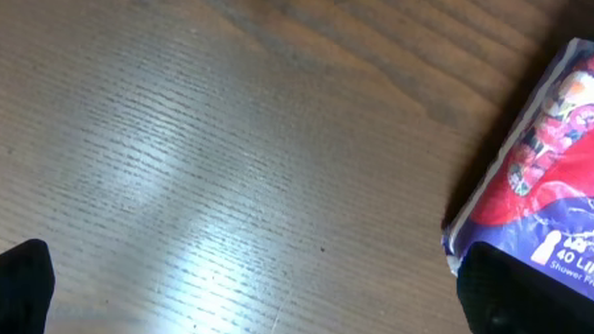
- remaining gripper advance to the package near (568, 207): 6.8 cm
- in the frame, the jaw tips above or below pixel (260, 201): Below
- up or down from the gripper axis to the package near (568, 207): Down
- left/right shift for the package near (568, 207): Right by 13.0 cm
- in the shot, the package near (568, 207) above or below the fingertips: Above
